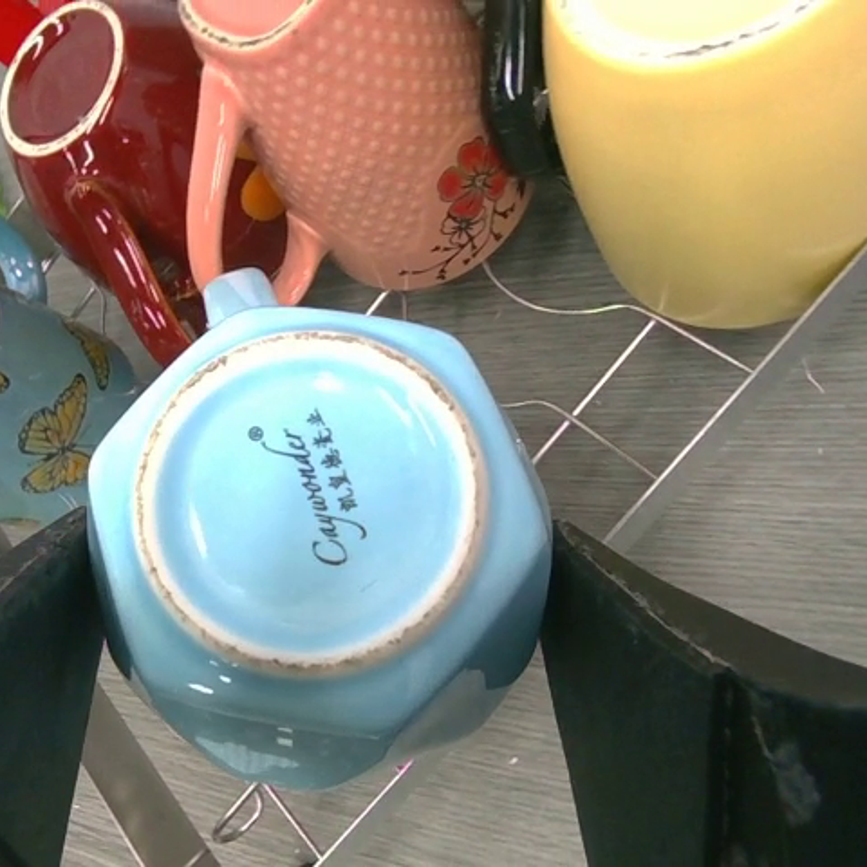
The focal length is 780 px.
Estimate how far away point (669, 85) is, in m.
0.137
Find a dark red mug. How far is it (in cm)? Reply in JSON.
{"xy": [103, 80], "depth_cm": 24.2}
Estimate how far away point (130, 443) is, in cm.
10.8
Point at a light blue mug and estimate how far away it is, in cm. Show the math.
Pixel: (320, 528)
Opposite edges: (188, 740), (457, 342)
Size in pixels = sqrt((457 - 188)^2 + (740 - 342)^2) = 480 px
Physical size ≈ 6.8 cm
Distance from the camera = focal length * physical size / size in pixels = 780 * 6.8 / 480 = 11.1 cm
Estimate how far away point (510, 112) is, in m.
0.212
